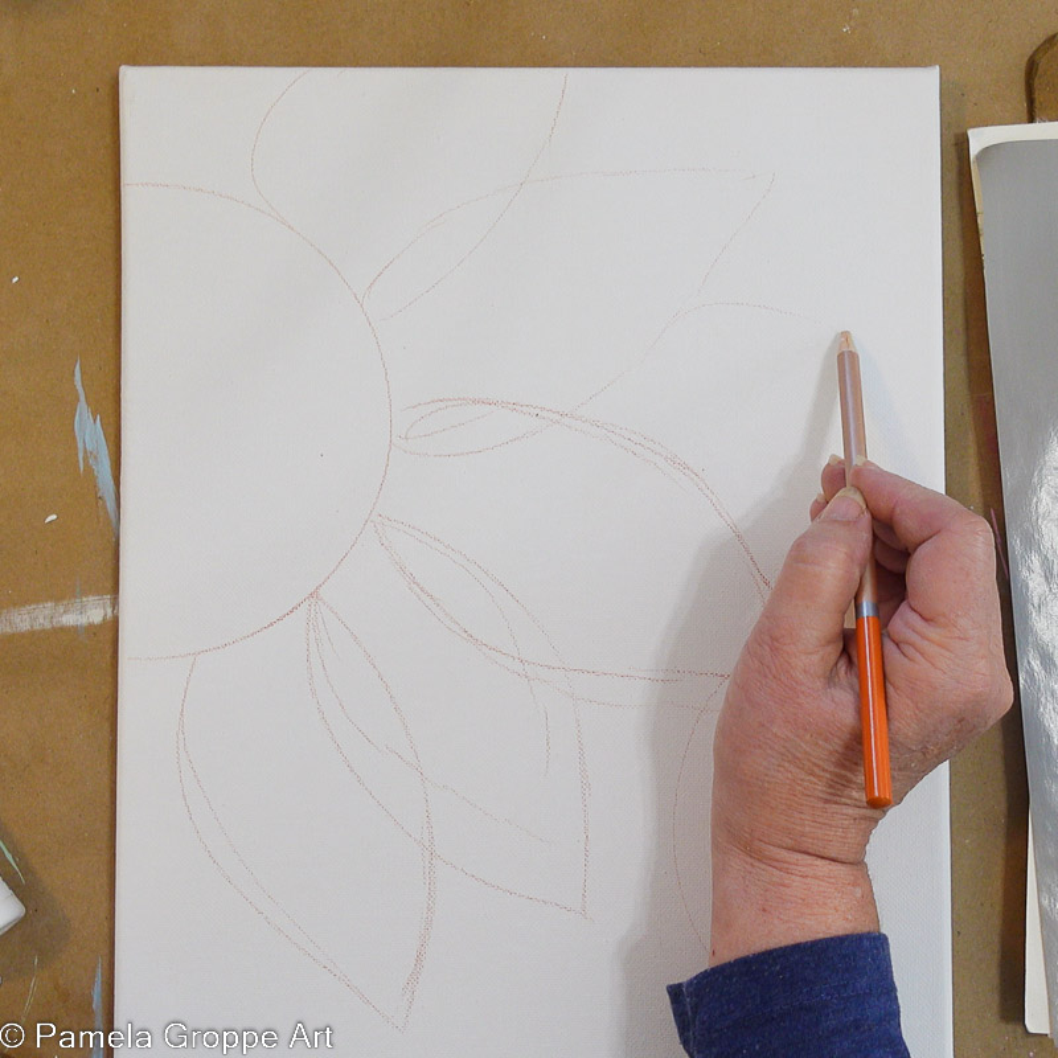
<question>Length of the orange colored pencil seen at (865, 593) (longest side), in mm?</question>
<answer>173 mm</answer>
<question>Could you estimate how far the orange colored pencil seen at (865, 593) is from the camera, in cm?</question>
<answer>49.2 cm</answer>
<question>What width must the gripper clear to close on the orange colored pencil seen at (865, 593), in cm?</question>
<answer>0.7 cm</answer>
